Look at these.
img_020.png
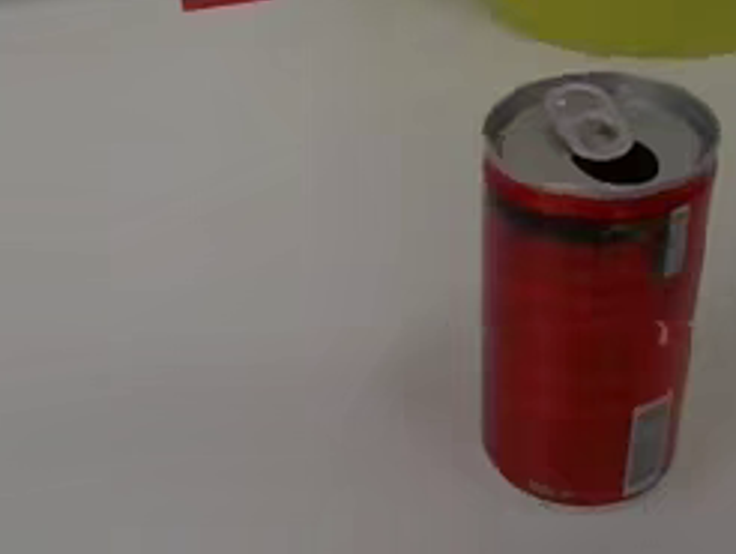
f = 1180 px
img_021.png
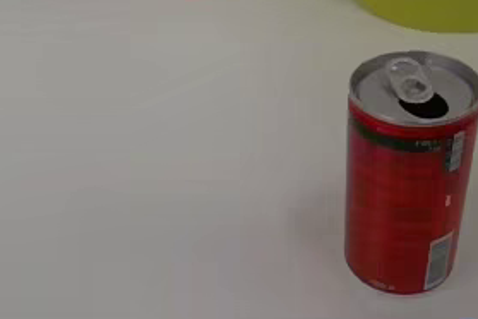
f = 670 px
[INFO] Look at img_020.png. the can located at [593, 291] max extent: 11.1cm
